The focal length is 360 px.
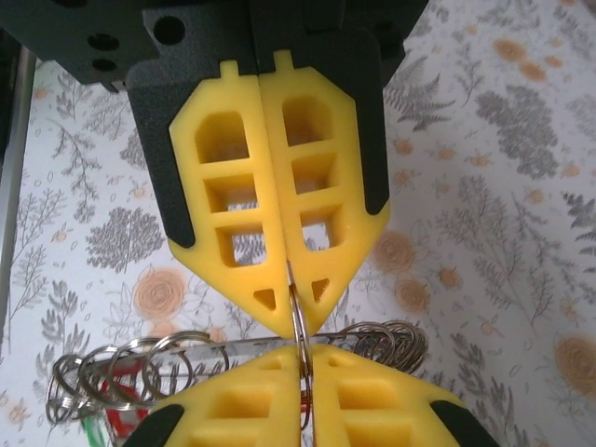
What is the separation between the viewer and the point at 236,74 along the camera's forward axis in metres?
0.075

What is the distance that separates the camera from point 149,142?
7.7 cm

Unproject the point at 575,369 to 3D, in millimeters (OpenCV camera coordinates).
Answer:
(216, 115, 283)

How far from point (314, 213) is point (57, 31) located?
0.227 feet

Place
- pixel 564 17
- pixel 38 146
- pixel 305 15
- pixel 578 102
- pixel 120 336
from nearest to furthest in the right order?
pixel 305 15 → pixel 120 336 → pixel 38 146 → pixel 578 102 → pixel 564 17

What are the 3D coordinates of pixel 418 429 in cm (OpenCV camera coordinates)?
(1.8, 3.2, 5.6)

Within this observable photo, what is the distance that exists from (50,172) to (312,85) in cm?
34.2

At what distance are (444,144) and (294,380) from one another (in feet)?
1.170

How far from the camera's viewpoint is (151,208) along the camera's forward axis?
31.9cm

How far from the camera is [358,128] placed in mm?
81

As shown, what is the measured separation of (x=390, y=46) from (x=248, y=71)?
0.206ft

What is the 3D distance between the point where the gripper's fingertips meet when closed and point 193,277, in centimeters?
22.0

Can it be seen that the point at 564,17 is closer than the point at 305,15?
No

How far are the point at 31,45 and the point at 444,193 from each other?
0.333 metres

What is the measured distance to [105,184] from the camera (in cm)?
32.7

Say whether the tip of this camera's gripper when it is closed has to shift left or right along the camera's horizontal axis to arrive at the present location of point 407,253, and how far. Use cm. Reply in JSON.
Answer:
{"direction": "right", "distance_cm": 9.2}

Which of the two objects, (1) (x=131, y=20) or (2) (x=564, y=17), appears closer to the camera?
(1) (x=131, y=20)

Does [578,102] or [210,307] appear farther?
[578,102]

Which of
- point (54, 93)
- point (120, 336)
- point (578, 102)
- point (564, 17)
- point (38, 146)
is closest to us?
point (120, 336)

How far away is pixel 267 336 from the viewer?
0.276m

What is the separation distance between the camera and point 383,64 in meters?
0.119

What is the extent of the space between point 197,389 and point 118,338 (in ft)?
0.788

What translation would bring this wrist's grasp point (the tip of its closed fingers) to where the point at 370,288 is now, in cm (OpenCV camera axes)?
(5.6, 1.8, 20.8)

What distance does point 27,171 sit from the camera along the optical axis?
32.7cm

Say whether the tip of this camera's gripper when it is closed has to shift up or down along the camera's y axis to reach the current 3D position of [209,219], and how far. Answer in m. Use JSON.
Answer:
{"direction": "up", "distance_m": 0.036}

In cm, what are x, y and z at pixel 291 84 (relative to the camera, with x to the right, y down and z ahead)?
(-0.2, -2.9, 7.7)

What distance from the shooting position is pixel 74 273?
0.290 meters
